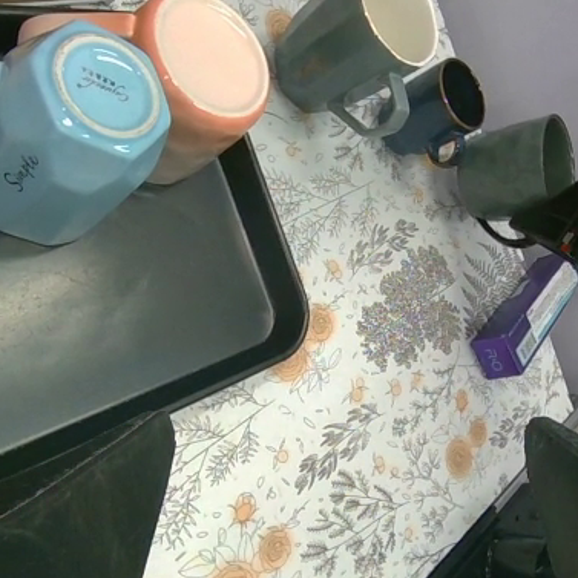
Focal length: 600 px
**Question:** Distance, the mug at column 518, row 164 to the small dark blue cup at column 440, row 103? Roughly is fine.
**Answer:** Roughly 9 centimeters in a straight line.

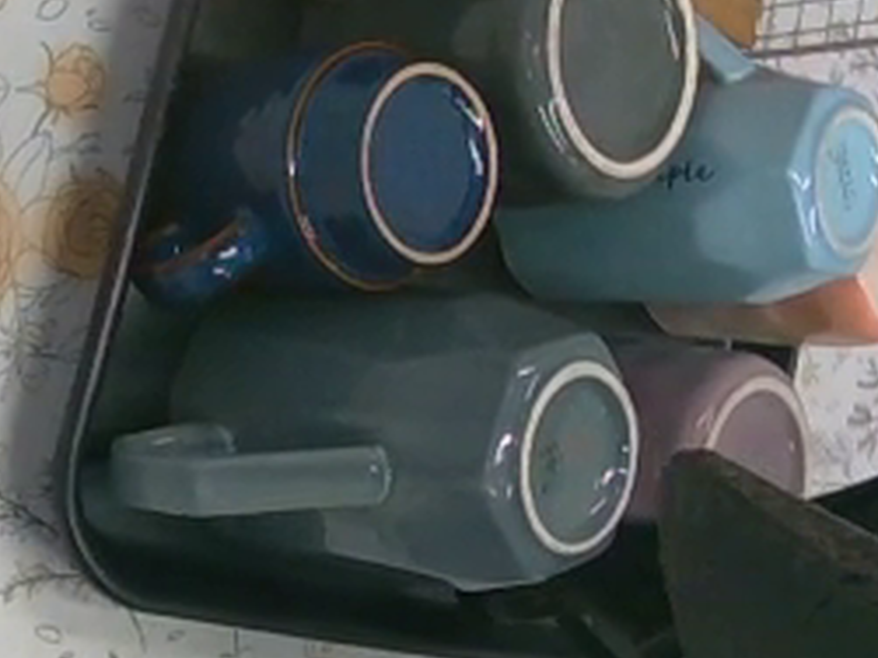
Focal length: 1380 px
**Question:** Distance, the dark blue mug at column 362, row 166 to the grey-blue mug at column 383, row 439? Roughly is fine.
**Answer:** Roughly 7 centimeters in a straight line.

